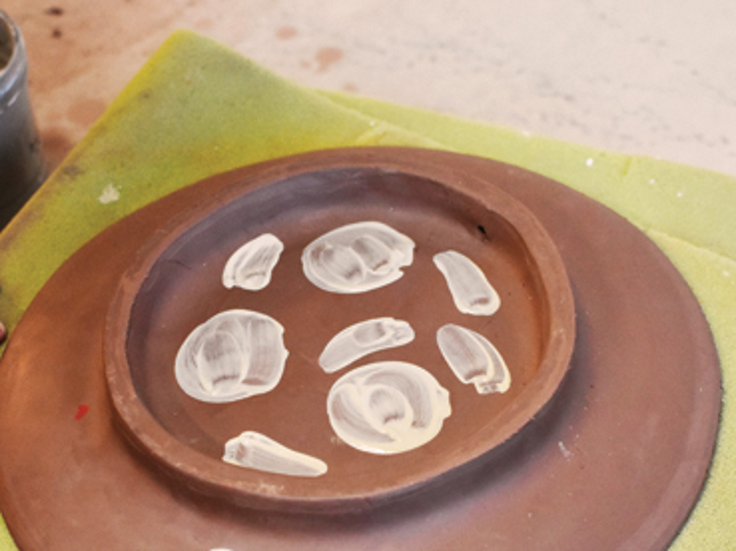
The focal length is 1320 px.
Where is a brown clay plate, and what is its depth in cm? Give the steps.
Pixel: (395, 546)
Endpoints: (0, 492), (713, 444)
Size in the image = √((713 - 0)² + (492 - 444)²) = 715 px
Real size ≈ 30.0 cm
Depth = focal length · real size / size in the image = 1320 · 30.0 / 715 = 55.4 cm
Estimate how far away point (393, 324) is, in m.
0.624
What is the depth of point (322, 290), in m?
0.642
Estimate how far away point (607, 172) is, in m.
0.730
